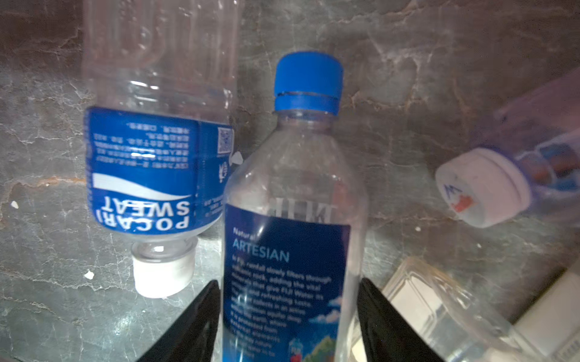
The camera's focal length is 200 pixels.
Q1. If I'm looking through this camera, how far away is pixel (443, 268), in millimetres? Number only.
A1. 134

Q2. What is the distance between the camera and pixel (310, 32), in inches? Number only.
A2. 4.7

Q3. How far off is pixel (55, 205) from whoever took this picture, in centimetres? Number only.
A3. 16.1

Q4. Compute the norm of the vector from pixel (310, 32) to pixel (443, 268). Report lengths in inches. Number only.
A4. 6.4

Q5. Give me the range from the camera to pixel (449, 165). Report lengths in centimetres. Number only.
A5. 9.9

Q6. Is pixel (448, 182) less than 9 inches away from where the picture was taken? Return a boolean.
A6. true

